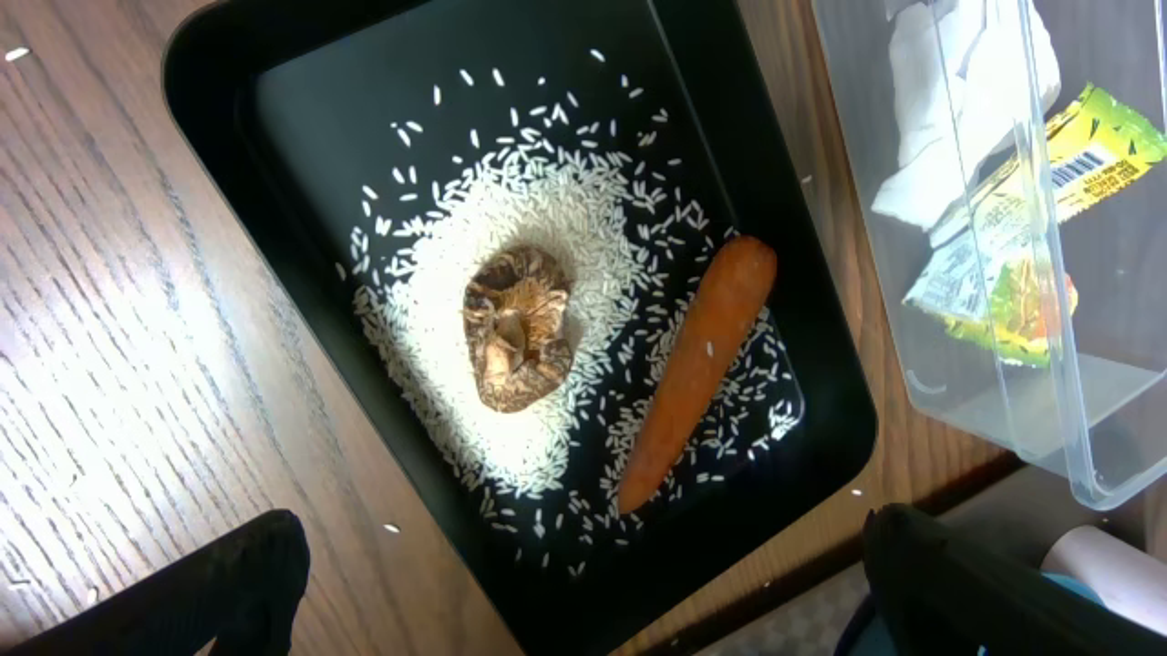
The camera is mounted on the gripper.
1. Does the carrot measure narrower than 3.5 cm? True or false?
true
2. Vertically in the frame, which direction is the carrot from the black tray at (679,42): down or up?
down
